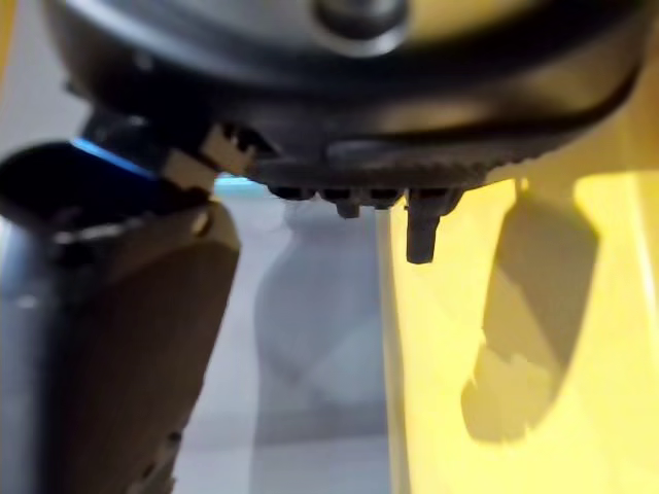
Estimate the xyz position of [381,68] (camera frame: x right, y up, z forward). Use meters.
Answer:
(0.007, 0.027, 0.046)

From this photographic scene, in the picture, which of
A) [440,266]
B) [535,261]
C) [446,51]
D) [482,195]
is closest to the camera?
[446,51]

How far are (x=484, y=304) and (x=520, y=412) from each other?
41 millimetres

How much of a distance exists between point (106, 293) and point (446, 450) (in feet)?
0.676

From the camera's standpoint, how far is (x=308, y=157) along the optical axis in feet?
0.201

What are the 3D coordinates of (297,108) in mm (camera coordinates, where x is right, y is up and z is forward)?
(-6, 23, 50)

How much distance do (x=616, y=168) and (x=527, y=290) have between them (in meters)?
0.047

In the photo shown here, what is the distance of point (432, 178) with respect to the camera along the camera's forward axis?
6.7cm

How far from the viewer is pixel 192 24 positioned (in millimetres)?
42

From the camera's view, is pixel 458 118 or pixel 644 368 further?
pixel 644 368

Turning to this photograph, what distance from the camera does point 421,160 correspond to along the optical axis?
0.059 m

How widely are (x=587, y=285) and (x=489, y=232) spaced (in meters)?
0.046

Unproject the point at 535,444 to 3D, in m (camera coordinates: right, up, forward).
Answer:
(0.069, -0.066, 0.108)

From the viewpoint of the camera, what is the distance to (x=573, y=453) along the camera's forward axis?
9.2cm

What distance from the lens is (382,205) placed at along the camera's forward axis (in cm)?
10.0

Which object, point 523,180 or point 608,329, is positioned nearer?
point 608,329

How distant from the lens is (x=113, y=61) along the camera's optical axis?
1.86 inches

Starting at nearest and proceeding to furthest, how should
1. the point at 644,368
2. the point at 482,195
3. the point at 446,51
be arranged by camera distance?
the point at 446,51
the point at 644,368
the point at 482,195

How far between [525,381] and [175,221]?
12.3 centimetres

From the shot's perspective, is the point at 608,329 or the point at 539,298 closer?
the point at 608,329

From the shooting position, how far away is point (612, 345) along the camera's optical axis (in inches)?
3.07

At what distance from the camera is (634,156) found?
0.228ft

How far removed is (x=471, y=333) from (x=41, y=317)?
0.498 feet
